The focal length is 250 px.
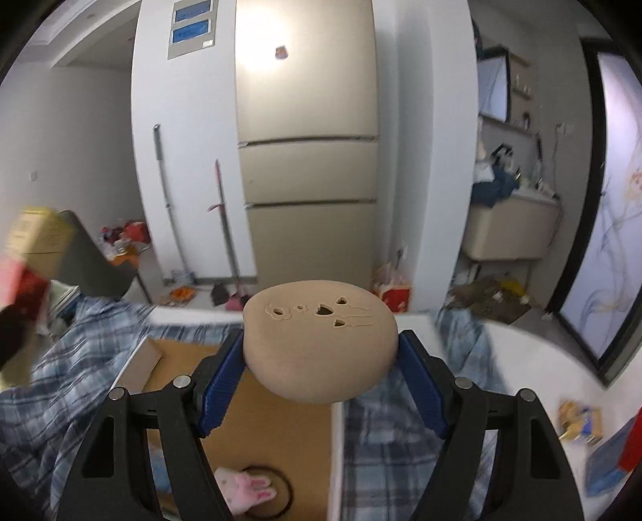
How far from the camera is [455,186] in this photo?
96.2 centimetres

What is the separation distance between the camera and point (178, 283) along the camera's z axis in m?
1.678

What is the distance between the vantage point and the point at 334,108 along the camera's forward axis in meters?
0.745

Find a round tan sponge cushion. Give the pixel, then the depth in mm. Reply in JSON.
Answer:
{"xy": [321, 341], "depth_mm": 107}

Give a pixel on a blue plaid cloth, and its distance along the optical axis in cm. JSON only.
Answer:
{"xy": [401, 453], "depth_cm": 17.4}

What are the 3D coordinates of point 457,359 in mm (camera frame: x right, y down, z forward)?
(173, 115, 260)

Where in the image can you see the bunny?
[245,491]

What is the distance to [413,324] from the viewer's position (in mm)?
336

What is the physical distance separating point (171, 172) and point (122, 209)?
1.879 metres

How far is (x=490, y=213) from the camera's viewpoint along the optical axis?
3.236ft

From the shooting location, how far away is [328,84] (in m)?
0.695

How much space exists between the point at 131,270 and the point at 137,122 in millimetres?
991

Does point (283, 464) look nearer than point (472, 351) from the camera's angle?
Yes

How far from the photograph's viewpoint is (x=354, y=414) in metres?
0.219

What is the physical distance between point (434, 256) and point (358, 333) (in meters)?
1.186

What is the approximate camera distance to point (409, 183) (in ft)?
3.868

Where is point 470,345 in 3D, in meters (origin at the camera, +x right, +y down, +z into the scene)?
(0.194, 0.101, 0.263)

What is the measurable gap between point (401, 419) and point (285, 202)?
0.858 meters

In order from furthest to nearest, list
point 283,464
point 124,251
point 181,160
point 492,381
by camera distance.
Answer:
point 124,251
point 181,160
point 492,381
point 283,464

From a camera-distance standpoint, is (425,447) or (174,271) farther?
(174,271)
